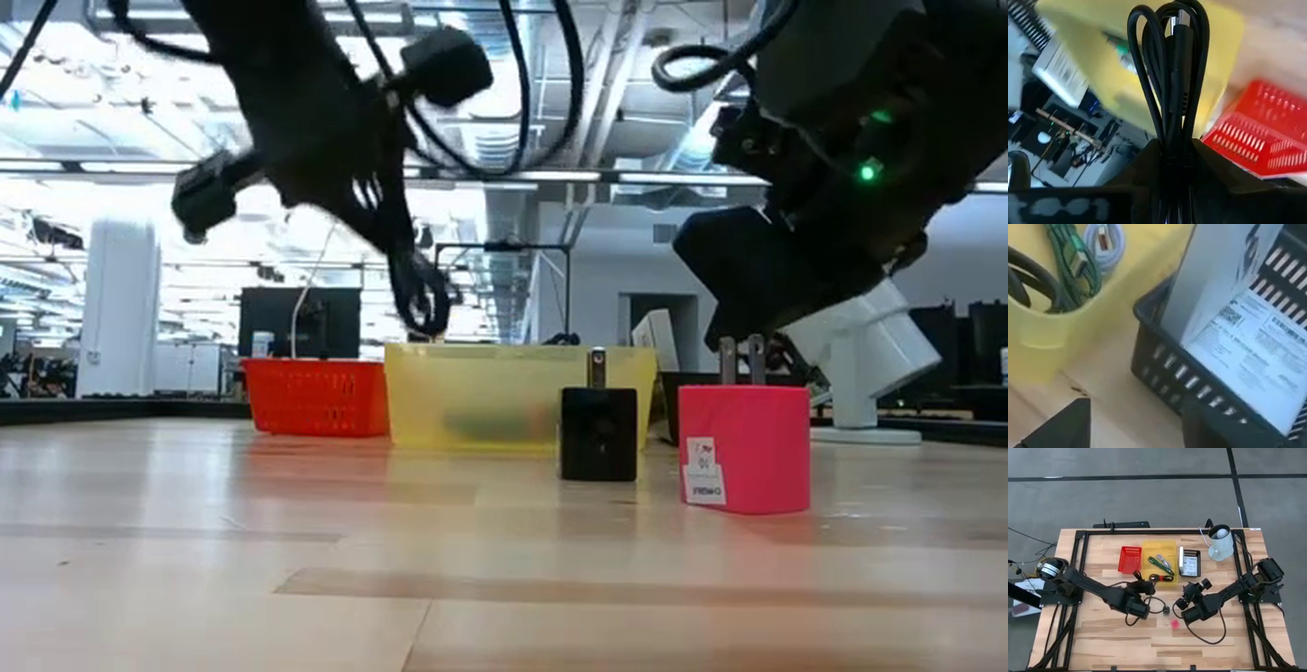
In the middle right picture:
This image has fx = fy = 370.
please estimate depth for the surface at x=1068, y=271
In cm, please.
Approximately 22.2 centimetres
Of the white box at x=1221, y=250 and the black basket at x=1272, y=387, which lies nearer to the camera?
The white box
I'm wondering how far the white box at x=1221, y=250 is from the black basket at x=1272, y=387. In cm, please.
Approximately 9.9 centimetres
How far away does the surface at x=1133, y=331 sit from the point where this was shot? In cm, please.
Approximately 23.1 centimetres
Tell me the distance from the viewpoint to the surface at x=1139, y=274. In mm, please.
Approximately 177 millimetres
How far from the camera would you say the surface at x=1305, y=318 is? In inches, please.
Approximately 11.1 inches
